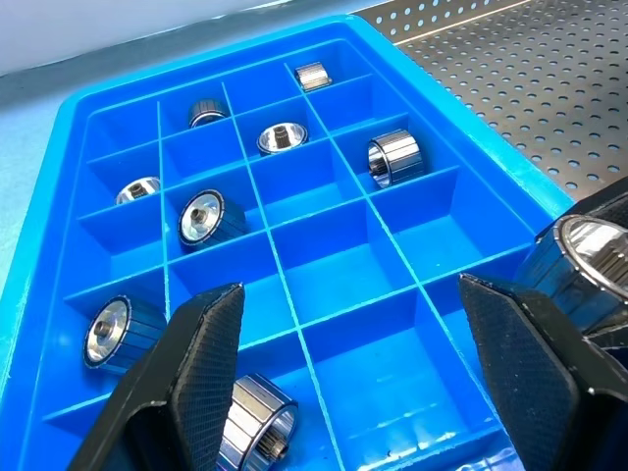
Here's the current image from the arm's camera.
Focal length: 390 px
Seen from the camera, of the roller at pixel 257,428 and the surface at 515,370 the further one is the roller at pixel 257,428.
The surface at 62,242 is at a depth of 8 inches.
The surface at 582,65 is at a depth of 13 inches.
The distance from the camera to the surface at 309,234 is 8 inches.
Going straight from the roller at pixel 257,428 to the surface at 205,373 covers 3 inches.
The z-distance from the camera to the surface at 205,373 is 3 inches.
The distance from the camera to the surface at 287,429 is 6 inches.
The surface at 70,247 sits 8 inches from the camera.
